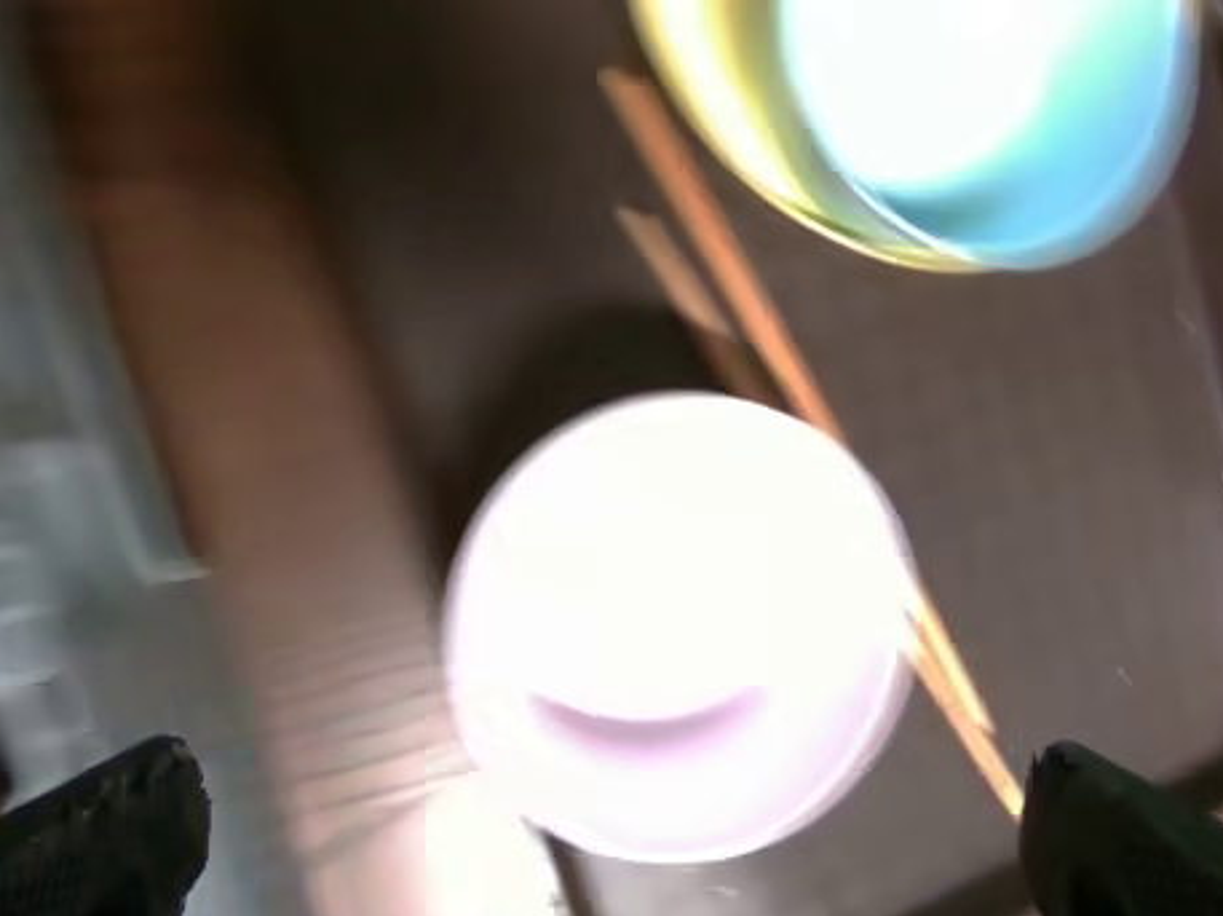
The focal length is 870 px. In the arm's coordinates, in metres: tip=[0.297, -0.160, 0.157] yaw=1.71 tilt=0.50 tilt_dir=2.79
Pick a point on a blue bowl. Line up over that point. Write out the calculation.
Blue bowl: pixel (999, 119)
Spot straight below the gripper: (478, 615)
Gap right in the image: about 0.171 m
Gap up in the image: about 0.151 m
Image right, in the arm's axes = (cos(yaw), sin(yaw)) = (cos(1.71), sin(1.71)) = (-0.139, 0.990)
Image up, in the arm's axes = (-sin(yaw), cos(yaw)) = (-0.990, -0.139)
Move = gap right * image right + gap up * image up = 0.171 * (-0.139, 0.990) + 0.151 * (-0.990, -0.139) = (-0.173, 0.148) m
Target = tip + move = (0.297, -0.160) + (-0.173, 0.148) = (0.124, -0.012) m
Length of the move = sqrt((-0.173)^2 + 0.148^2) = 0.228 m
Lined up to begin with (within 0.02 m)? 0.228 >= 0.02, so no
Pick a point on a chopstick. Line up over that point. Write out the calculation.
Chopstick: pixel (635, 97)
Spot straight below the gripper: (478, 615)
Gap right in the image: about 0.049 m
Gap up in the image: about 0.145 m
Image right, in the arm's axes = (cos(yaw), sin(yaw)) = (cos(1.71), sin(1.71)) = (-0.139, 0.990)
Image up, in the arm's axes = (-sin(yaw), cos(yaw)) = (-0.990, -0.139)
Move = gap right * image right + gap up * image up = 0.049 * (-0.139, 0.990) + 0.145 * (-0.990, -0.139) = (-0.150, 0.028) m
Target = tip + move = (0.297, -0.160) + (-0.150, 0.028) = (0.147, -0.132) m
Length of the move = sqrt((-0.150)^2 + 0.028^2) = 0.153 m
Lined up to begin with (within 0.02 m)? 0.153 >= 0.02, so no
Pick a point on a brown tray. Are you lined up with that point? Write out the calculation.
Brown tray: pixel (1063, 400)
Spot straight below the gripper: (478, 615)
Gap right in the image: about 0.204 m
Gap up in the image: about 0.060 m
Image right, in the arm's axes = (cos(yaw), sin(yaw)) = (cos(1.71), sin(1.71)) = (-0.139, 0.990)
Image up, in the arm's axes = (-sin(yaw), cos(yaw)) = (-0.990, -0.139)
Move = gap right * image right + gap up * image up = 0.204 * (-0.139, 0.990) + 0.060 * (-0.990, -0.139) = (-0.088, 0.194) m
Target = tip + move = (0.297, -0.160) + (-0.088, 0.194) = (0.209, 0.034) m
Length of the move = sqrt((-0.088)^2 + 0.194^2) = 0.213 m
Lined up (within 0.02 m)? 0.213 >= 0.02, so no
